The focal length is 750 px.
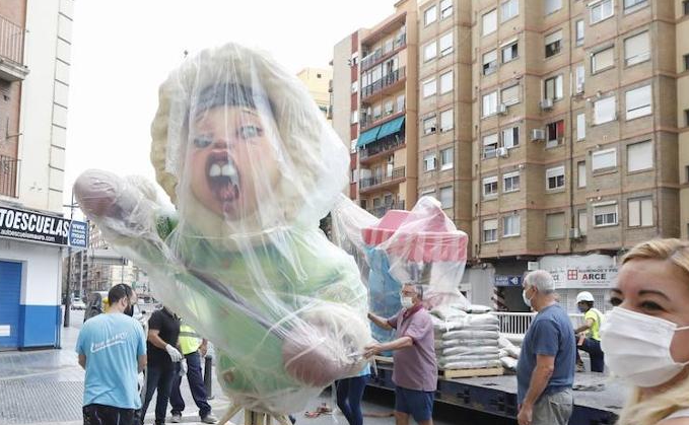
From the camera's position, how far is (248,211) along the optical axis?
4.96 m

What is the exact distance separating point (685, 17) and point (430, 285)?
2737 cm

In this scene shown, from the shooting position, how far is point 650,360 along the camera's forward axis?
6.87ft

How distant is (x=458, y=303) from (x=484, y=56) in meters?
32.7

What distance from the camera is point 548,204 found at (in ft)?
121

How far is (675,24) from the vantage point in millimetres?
31995

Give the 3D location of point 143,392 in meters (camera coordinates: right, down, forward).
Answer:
(-2.39, 2.14, 8.69)

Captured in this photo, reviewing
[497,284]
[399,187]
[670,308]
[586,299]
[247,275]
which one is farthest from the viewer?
[399,187]

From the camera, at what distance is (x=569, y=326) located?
565 centimetres

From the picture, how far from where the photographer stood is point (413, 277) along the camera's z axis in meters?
8.57

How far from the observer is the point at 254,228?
16.4 feet

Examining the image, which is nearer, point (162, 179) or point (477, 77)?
point (162, 179)

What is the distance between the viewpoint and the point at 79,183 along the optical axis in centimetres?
515

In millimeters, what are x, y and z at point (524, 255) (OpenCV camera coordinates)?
(8326, 2013, 36775)

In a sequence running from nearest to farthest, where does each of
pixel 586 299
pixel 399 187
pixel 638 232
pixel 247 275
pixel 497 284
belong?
pixel 247 275 → pixel 586 299 → pixel 638 232 → pixel 497 284 → pixel 399 187

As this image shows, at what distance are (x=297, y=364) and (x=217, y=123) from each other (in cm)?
170

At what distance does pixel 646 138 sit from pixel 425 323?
89.4ft

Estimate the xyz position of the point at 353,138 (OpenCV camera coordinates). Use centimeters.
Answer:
(51, -507, 5177)

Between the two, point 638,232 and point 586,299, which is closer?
point 586,299

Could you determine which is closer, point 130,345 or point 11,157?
point 130,345

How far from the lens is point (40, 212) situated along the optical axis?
17.6 m

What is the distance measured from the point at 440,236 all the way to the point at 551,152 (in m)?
29.8

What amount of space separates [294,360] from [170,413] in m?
6.03
